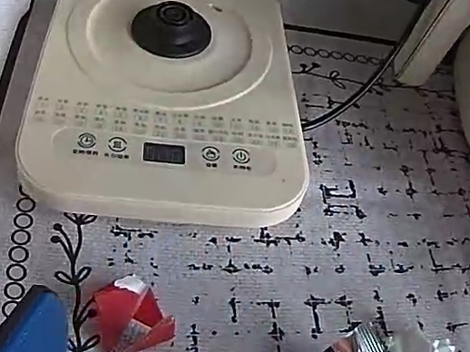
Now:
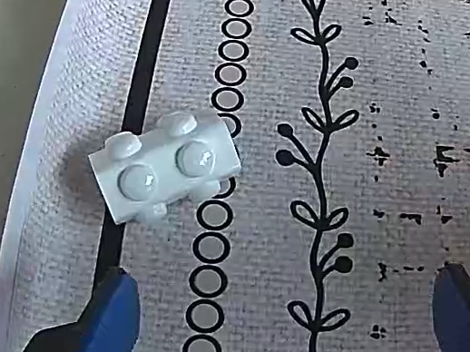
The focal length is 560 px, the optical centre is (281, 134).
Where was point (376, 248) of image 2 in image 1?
out of view
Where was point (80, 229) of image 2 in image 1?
out of view
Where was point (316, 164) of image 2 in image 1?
out of view
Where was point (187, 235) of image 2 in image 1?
out of view
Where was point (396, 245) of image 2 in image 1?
out of view
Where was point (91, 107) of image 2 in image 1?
out of view
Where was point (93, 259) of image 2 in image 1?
out of view
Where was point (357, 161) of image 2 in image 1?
out of view
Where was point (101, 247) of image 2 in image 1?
out of view
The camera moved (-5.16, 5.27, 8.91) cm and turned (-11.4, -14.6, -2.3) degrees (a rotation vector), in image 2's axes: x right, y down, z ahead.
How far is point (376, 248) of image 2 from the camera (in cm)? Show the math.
In image 1: out of view, so can't triangulate
Depth by eye ≈ 17.5 cm
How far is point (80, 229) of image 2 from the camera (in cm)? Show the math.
In image 1: out of view, so can't triangulate
Depth by eye ≈ 16.7 cm
